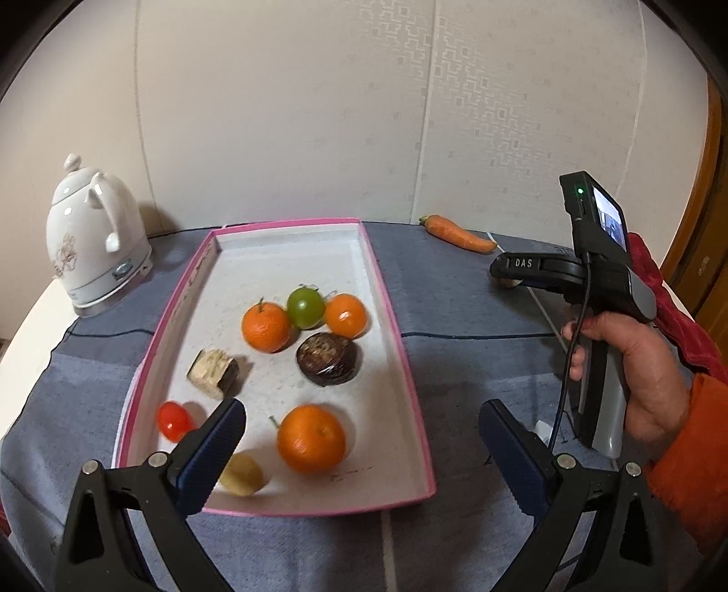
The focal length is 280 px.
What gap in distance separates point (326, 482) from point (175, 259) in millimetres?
333

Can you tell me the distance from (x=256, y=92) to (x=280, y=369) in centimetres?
32.1

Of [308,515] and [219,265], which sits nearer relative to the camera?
[308,515]

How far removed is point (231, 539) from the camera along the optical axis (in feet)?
0.364

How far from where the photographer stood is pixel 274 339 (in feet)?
0.648

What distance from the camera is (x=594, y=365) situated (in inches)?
6.01

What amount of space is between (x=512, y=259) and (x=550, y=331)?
0.104m

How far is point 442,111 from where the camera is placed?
0.268 metres

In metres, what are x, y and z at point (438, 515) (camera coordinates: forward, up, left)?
(0.131, -0.118, -0.046)

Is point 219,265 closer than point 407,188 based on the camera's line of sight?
Yes

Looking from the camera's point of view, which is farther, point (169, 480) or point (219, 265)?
point (219, 265)

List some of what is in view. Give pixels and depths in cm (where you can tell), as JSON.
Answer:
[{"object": "dark round fruit", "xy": [326, 358], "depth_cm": 18.5}, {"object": "small yellow fruit", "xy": [240, 473], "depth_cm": 12.7}, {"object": "red tomato", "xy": [173, 421], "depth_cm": 14.0}, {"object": "white kettle", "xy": [93, 241]}, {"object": "pink-rimmed tray", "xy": [395, 338], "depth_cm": 19.7}, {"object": "cut dark-skinned chunk", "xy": [213, 375], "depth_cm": 16.4}]

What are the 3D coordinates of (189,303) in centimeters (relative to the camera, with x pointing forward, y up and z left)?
(24.2, 1.4, 17.1)

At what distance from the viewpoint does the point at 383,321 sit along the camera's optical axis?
22.6cm

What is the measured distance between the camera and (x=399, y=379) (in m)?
0.182

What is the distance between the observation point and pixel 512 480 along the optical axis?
71 mm

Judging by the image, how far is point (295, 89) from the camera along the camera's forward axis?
0.801ft

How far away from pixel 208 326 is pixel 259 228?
14.5 cm
